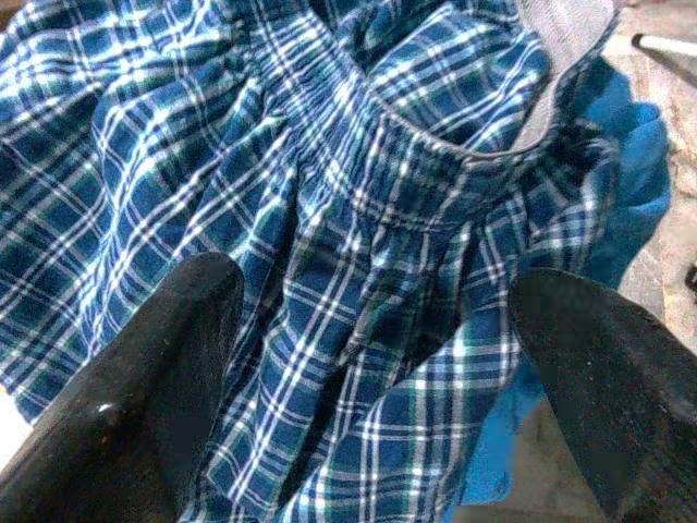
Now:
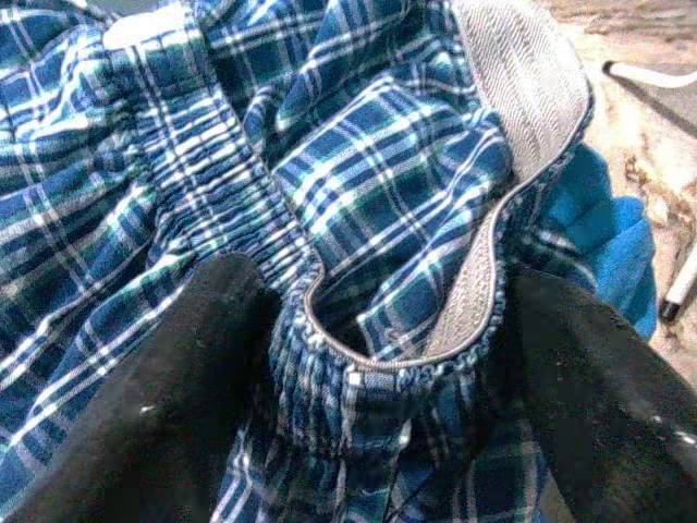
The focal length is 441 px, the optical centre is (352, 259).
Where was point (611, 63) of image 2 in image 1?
[641, 36]
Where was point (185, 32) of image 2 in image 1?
out of view
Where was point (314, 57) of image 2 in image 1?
out of view
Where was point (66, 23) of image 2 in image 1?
out of view
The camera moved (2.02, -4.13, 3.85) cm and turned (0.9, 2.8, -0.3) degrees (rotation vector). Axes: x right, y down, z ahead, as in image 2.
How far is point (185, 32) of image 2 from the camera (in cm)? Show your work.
Match in image 1: out of view, so can't triangulate
Estimated depth ≈ 10.2 cm
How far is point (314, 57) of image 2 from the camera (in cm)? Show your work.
Match in image 1: out of view, so can't triangulate
Estimated depth ≈ 10.9 cm
